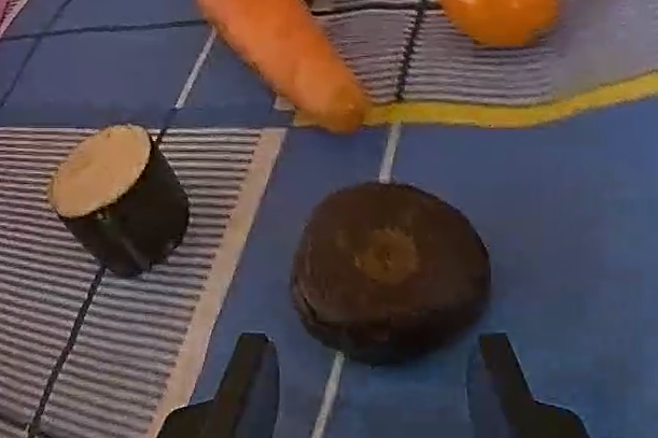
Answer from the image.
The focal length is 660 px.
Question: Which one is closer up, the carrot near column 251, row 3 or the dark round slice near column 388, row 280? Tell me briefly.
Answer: The nearer one is the dark round slice.

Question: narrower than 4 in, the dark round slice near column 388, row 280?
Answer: Yep

